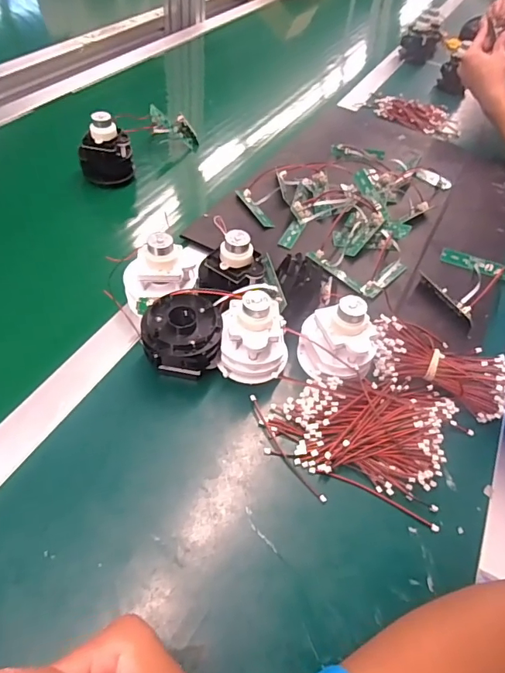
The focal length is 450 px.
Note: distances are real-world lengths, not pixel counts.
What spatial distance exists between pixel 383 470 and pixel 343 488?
0.04 meters

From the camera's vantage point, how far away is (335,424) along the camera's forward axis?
0.39m

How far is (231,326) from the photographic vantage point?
0.40 meters

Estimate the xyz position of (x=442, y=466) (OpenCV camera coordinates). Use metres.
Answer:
(0.163, 0.111, 0.388)

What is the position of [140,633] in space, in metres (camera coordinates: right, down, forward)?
(-0.052, 0.140, 0.212)

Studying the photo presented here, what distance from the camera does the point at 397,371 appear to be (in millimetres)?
424

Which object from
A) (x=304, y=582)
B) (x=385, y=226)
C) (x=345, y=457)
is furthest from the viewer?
(x=385, y=226)

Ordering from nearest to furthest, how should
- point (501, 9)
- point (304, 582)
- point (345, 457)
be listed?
1. point (304, 582)
2. point (345, 457)
3. point (501, 9)

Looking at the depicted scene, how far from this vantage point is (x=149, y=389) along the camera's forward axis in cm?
41.4

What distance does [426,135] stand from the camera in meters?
0.80

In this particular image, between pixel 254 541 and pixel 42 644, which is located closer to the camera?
pixel 42 644

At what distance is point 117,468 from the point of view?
0.36 metres

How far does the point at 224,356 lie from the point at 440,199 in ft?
1.46

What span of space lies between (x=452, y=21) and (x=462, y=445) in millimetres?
1866

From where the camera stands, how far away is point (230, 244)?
0.43 meters

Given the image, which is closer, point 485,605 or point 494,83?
point 485,605

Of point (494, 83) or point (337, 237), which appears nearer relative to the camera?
point (337, 237)

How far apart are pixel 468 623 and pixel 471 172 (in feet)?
2.19

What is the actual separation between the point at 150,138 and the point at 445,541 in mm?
655

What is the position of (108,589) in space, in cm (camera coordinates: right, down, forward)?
(-9.9, 17.4, 31.1)

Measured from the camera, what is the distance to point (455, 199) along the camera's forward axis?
25.81 inches

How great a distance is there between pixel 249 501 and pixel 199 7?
45.16 inches

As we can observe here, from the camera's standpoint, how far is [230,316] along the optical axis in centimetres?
40.0
